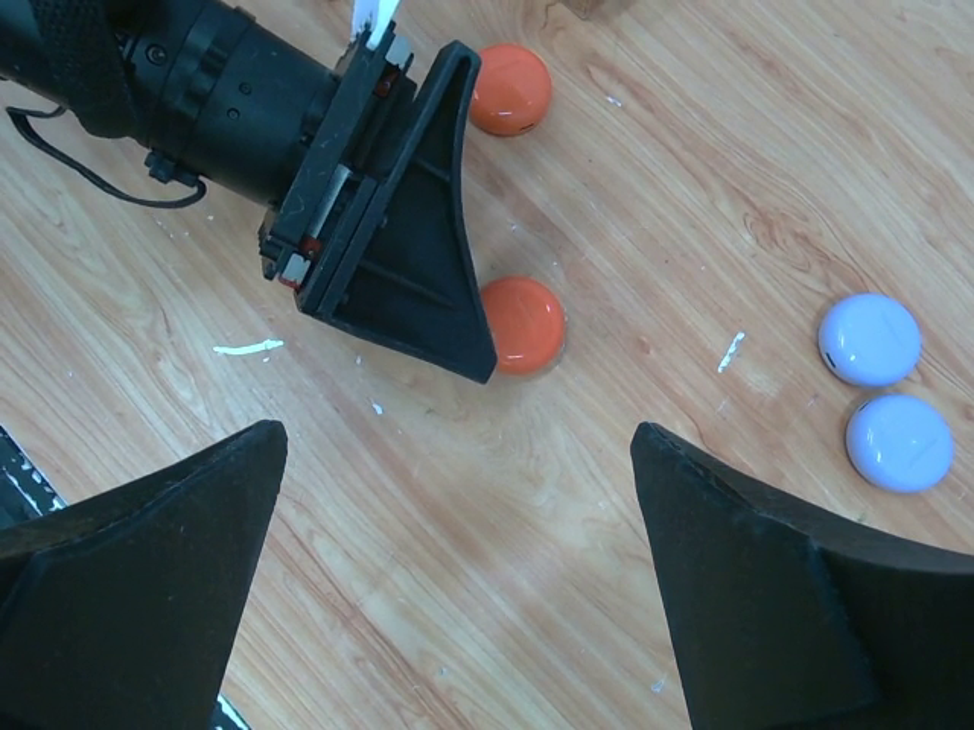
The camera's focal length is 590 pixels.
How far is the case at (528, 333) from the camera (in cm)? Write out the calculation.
True span ≈ 4.9 cm
Edge pixels: (515, 275), (538, 372)
Apparent span = √((538 − 515)² + (372 − 275)²) = 100 px
Depth = focal length × true span ÷ apparent span = 590 × 4.9 ÷ 100 = 28.9 cm
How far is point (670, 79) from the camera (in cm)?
34.3
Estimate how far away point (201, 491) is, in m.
0.107
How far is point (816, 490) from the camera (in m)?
0.303
